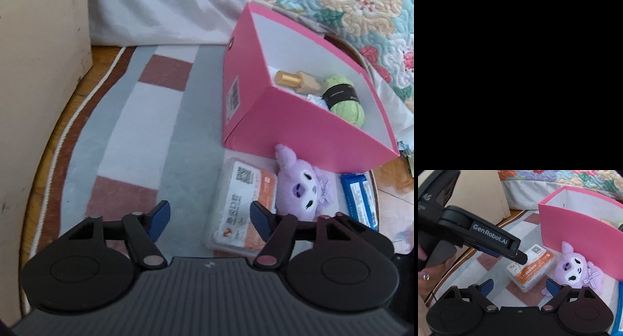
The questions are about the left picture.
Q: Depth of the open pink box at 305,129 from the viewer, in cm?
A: 17.5 cm or so.
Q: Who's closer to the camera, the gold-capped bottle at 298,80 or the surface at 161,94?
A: The surface at 161,94, it seems.
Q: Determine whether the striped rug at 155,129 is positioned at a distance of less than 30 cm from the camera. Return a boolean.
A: True
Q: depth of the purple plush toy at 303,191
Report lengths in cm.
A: The camera is 19.5 cm from the purple plush toy at 303,191.
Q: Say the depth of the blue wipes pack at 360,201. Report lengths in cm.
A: Depth: 25.0 cm.
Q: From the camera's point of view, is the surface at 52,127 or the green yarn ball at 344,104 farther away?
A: The green yarn ball at 344,104, it's more distant.
